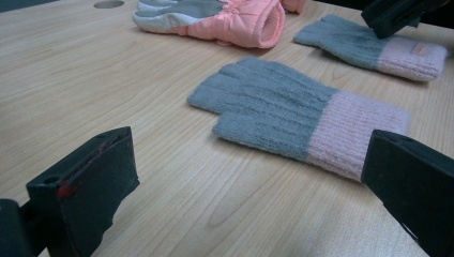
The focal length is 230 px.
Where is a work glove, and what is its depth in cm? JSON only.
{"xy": [243, 23], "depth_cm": 24.3}
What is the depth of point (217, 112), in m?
0.186
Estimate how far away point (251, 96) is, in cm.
18.6
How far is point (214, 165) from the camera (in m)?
0.152
